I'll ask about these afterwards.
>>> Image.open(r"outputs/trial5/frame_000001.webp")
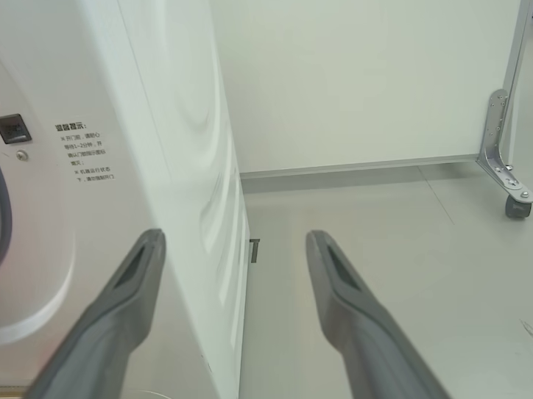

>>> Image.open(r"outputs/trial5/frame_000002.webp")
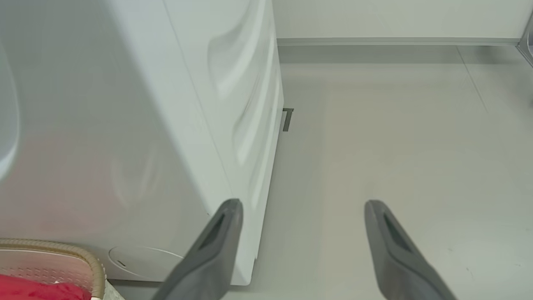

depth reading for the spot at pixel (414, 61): 881 mm
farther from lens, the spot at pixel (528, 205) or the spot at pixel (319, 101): The spot at pixel (319, 101)
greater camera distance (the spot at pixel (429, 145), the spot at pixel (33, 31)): The spot at pixel (429, 145)
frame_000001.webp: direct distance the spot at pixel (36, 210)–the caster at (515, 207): 916 mm
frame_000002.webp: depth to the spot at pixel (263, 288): 451 mm
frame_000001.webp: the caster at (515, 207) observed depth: 844 mm
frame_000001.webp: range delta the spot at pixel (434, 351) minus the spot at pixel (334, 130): -330 mm
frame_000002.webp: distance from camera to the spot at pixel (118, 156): 260 mm
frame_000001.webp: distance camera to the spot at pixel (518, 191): 850 mm
